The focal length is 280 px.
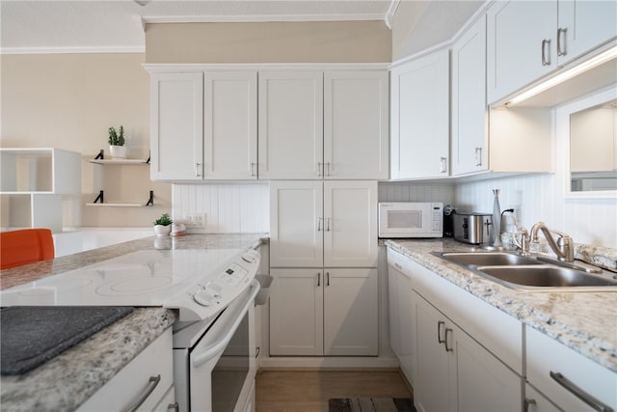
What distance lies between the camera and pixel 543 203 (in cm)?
154

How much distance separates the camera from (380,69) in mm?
2121

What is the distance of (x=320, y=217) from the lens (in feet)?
6.97

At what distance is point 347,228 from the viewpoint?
6.99 feet

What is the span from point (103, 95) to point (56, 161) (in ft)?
2.57

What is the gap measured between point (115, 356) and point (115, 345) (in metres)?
0.03

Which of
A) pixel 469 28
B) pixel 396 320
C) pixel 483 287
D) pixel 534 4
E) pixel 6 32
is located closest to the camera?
pixel 483 287

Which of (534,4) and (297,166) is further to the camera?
(297,166)

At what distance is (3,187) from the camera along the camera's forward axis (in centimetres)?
243

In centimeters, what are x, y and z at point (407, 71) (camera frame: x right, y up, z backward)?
(72, 98, -202)

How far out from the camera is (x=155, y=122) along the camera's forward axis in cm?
214

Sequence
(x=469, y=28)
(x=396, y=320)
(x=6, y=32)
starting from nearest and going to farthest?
(x=469, y=28)
(x=396, y=320)
(x=6, y=32)

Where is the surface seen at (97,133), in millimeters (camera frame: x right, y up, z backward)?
(-2022, 694, -2652)

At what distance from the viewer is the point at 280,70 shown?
212 centimetres

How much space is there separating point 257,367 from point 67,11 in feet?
10.2

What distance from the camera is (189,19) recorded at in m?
2.14

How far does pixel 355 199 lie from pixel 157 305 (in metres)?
1.63

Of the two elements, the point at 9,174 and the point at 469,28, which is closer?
the point at 469,28

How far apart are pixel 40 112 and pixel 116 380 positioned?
3.32 meters

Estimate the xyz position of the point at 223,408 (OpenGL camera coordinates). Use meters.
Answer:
(-0.31, -0.72, -0.99)

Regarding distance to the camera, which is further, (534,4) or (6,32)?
(6,32)

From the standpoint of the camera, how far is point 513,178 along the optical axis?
1.75 metres

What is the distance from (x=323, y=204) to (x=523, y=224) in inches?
50.4
